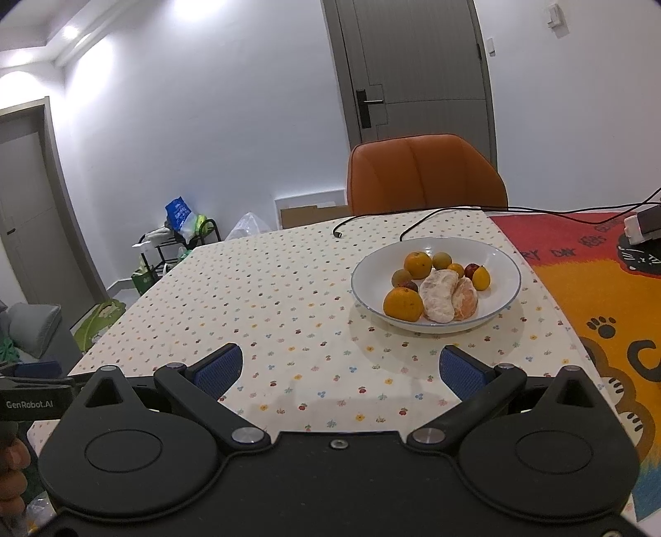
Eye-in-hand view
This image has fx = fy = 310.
distance pixel <323, 8> to pixel <199, 230> (m) = 1.63
pixel <303, 378>-pixel <433, 507> closer to camera = pixel <433, 507>
nearer the camera, pixel <323, 8> or pixel <199, 230> = pixel <323, 8>
camera distance difference pixel <134, 120> vs pixel <425, 14> (m) = 0.43
sensor-to-pixel <483, 360> distance (m) = 0.27
line length pixel <425, 14> to pixel <433, 507> (m) = 2.04
